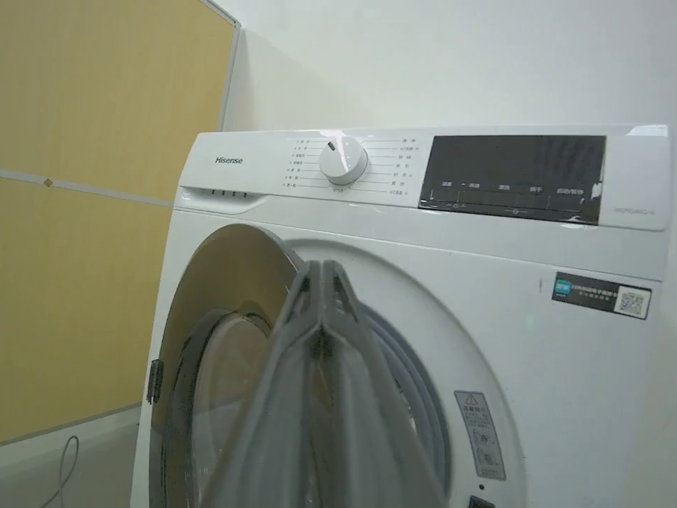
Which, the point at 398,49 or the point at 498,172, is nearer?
the point at 498,172

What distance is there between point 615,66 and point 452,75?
0.350 metres

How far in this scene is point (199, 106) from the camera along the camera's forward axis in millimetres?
1221

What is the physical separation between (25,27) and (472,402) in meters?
1.213

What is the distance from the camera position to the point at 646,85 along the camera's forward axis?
0.728 m

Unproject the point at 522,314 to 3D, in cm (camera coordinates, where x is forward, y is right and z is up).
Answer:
(32.9, 16.9, -5.6)

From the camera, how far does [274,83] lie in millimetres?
1198

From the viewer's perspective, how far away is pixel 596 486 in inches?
11.45

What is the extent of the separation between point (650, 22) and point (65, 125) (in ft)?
4.645

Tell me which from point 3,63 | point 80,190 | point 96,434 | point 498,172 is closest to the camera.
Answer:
point 498,172

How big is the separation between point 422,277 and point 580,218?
0.152m

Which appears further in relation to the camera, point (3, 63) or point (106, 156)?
point (106, 156)

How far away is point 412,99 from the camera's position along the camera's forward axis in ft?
3.165

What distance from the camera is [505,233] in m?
0.350

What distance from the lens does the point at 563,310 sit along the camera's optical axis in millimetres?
316

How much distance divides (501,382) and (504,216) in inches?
6.20

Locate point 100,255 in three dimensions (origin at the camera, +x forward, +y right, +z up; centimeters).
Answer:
(99.3, -71.6, -0.3)

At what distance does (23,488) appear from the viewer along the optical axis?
0.812 m

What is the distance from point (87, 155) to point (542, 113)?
3.898ft

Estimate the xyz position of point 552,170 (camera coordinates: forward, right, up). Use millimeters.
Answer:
(344, 206, 81)

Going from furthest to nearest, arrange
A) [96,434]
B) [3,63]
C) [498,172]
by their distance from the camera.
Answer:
1. [96,434]
2. [3,63]
3. [498,172]

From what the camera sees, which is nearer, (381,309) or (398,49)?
(381,309)

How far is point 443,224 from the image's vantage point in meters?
0.380
